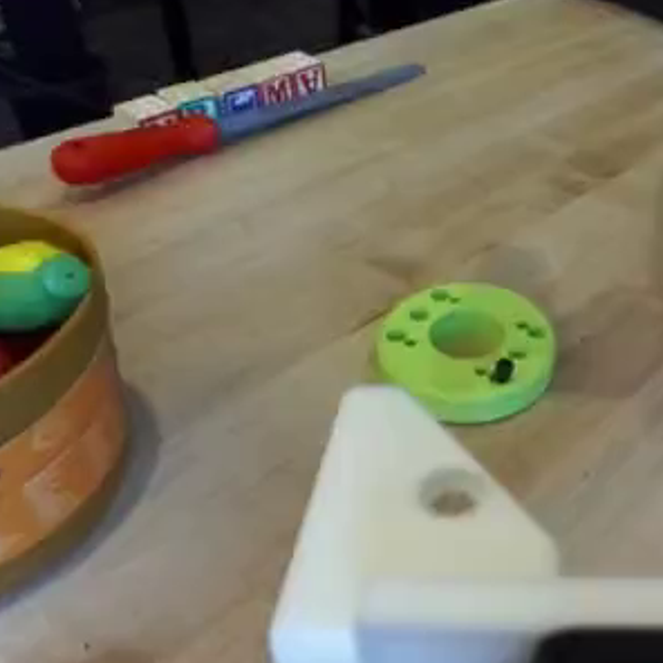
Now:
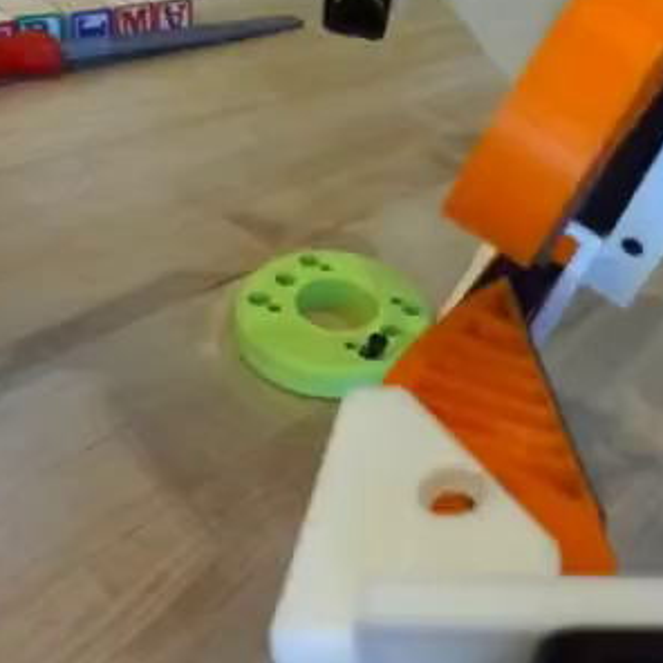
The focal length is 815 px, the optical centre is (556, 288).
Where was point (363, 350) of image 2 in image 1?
[493, 375]
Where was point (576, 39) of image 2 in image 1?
moved
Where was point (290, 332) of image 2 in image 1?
[425, 364]
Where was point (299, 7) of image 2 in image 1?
[419, 55]
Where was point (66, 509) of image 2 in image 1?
[244, 538]
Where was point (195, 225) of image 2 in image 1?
[340, 271]
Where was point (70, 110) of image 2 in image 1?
[229, 181]
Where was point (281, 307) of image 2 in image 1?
[416, 342]
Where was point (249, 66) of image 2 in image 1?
[379, 117]
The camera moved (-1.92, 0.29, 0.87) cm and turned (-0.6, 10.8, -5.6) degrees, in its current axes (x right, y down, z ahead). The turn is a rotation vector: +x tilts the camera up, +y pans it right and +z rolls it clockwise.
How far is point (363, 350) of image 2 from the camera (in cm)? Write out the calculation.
Match in image 1: (493, 375)
Lens distortion: small
Without the rotation = (493, 375) rotated by (0.6, -10.8, 5.6) degrees = (326, 355)
Parallax in x = 326 - 363 = -37 px
Pixels from centre = 326 - 556 = -230 px
Depth = (focal length * move right - pixels from centre * move ahead) / parallax = (815 * (-1.92) - (-230) * 0.87) / (-37) = (-1564.8 - (-200.1)) / (-37) = -1364.7 / (-37) = 36.9 cm
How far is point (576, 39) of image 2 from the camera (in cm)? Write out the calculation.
Match in image 1: it moved, so can't triangulate
Estimated depth ~ 13.3 cm
